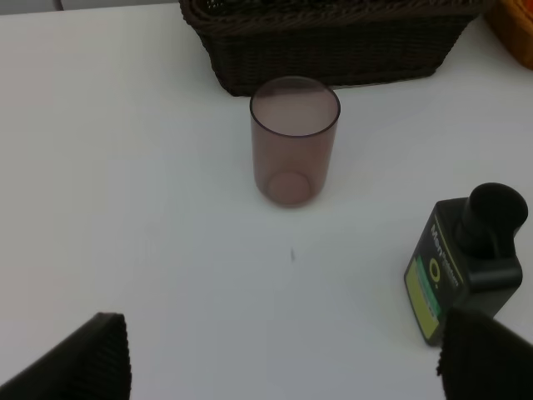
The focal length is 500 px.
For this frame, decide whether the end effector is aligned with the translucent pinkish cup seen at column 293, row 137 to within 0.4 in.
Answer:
No.
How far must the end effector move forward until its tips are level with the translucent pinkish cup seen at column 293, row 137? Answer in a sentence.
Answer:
Depth-wise, along the approach, the translucent pinkish cup seen at column 293, row 137 lies in front of the fingers by 23.6 cm.
